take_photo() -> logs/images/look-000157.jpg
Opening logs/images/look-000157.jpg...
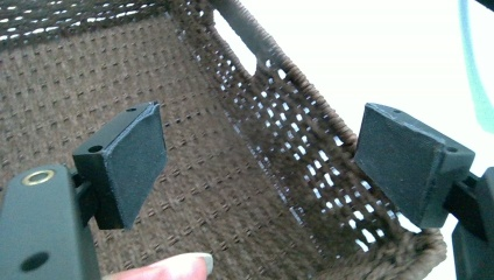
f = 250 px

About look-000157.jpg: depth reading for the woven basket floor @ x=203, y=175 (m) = 0.236
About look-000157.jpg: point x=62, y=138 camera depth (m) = 0.236
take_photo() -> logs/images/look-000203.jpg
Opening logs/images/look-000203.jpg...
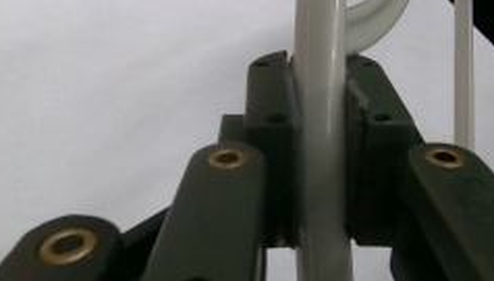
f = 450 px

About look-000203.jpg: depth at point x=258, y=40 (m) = 0.326
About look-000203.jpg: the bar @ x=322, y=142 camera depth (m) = 0.095
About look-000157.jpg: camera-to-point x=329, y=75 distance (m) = 0.329
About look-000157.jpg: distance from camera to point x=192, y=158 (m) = 0.242
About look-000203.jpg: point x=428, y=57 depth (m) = 0.391
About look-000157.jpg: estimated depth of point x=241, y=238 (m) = 0.212
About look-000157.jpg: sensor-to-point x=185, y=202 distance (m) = 0.221
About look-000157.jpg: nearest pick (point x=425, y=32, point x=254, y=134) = point x=254, y=134
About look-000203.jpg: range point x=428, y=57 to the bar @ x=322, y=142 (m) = 0.340
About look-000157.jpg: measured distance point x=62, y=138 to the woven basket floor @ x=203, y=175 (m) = 0.138
